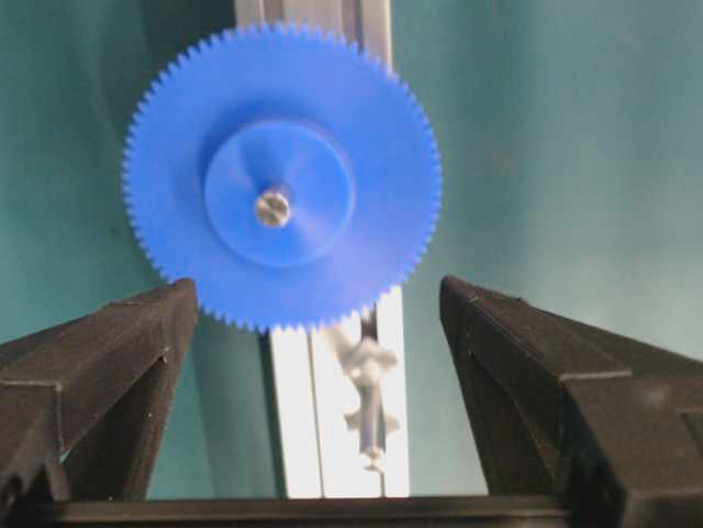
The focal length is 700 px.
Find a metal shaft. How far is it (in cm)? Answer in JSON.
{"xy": [271, 208], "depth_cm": 23.5}
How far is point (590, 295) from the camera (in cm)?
31.8
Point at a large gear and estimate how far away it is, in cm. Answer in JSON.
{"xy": [282, 174], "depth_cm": 24.8}
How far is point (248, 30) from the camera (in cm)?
24.3
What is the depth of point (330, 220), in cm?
25.4
